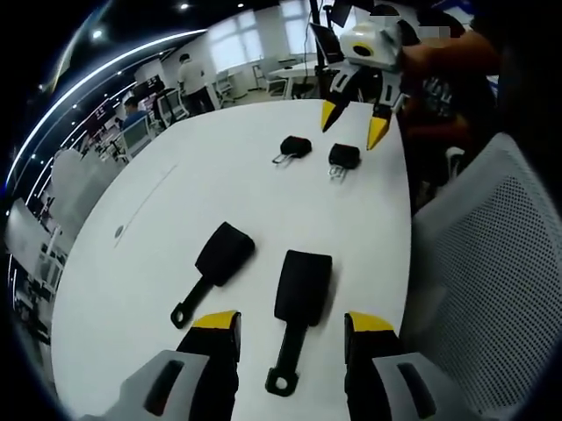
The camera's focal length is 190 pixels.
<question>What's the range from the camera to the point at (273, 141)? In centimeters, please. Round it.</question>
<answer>I'd say 39 cm.</answer>
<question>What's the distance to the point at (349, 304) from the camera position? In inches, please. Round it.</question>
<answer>I'd say 7 in.</answer>
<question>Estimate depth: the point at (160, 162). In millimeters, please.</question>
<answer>The point at (160, 162) sits about 483 mm away.</answer>
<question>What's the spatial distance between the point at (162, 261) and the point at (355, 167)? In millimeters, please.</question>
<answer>That's roughly 364 mm.</answer>
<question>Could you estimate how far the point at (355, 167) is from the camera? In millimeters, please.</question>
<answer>Roughly 298 mm.</answer>
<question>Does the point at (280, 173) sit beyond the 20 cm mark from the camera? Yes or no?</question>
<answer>yes</answer>
